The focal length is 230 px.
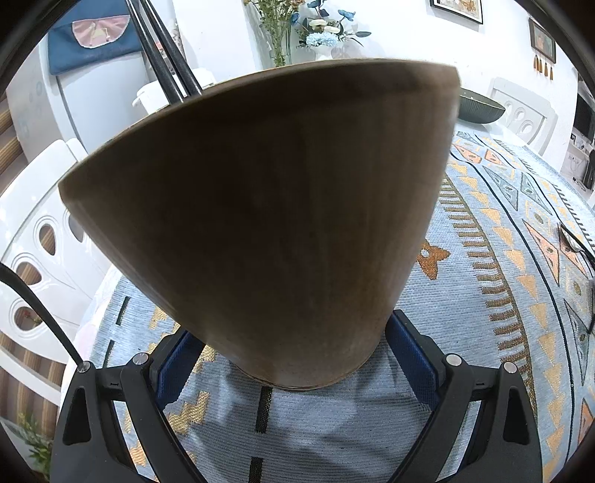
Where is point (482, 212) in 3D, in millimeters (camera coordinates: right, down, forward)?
(187, -39, 176)

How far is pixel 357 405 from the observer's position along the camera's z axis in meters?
0.097

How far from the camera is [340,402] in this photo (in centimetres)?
9.9

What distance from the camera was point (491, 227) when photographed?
0.162 m

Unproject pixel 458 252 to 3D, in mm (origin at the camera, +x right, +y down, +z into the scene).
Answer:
(128, 1, 151)

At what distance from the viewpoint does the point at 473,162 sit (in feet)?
0.815

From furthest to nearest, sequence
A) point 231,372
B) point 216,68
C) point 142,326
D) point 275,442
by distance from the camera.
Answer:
point 216,68 → point 142,326 → point 231,372 → point 275,442

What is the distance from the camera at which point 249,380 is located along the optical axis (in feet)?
0.365

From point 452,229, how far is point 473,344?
0.101m

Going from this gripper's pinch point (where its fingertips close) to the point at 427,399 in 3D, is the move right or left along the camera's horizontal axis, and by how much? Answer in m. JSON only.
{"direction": "right", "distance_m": 0.051}

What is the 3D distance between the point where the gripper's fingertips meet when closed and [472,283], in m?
0.127

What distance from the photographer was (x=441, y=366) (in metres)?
0.068

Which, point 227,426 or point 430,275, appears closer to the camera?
point 227,426

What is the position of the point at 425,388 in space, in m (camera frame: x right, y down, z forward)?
(0.050, 0.054, 0.069)

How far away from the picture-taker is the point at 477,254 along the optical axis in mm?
147

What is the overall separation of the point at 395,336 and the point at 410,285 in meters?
0.052

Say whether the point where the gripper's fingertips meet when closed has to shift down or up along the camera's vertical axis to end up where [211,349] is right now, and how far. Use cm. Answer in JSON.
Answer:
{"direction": "down", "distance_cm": 2.5}

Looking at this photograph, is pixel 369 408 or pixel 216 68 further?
pixel 216 68

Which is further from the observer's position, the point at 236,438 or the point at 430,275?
the point at 430,275

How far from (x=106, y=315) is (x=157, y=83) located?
465mm

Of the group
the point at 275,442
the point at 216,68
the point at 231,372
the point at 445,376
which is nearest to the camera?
the point at 445,376

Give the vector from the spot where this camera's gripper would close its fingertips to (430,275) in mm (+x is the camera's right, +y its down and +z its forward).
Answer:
(94, -17, 13)

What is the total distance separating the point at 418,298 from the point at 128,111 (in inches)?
45.23

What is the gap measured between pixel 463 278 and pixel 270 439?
0.526 ft

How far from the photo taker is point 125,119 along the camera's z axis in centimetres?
65.7

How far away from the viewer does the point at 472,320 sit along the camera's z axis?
0.376 ft
